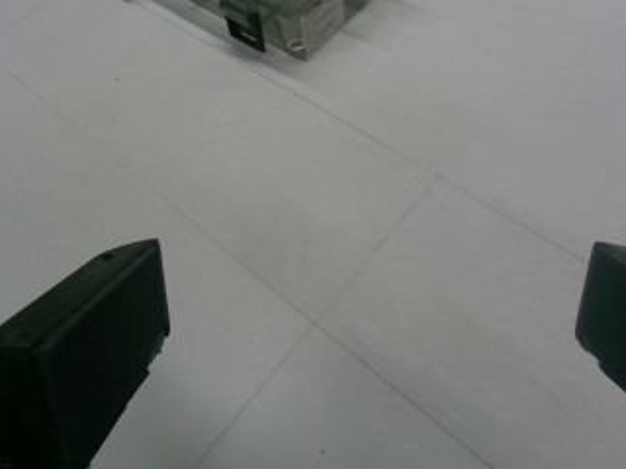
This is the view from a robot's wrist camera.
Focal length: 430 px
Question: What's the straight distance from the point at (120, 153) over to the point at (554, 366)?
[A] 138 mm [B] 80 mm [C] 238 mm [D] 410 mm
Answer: [C]

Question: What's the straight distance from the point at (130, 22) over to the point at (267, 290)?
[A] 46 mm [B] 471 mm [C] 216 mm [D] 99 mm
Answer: [C]

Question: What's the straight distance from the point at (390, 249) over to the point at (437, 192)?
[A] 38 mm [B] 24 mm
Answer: [A]

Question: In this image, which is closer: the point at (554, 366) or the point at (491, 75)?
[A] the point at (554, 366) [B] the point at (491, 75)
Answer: [A]

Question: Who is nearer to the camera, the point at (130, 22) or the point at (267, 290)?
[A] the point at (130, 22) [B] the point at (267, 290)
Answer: [B]

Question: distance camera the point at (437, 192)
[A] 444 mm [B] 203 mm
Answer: [B]

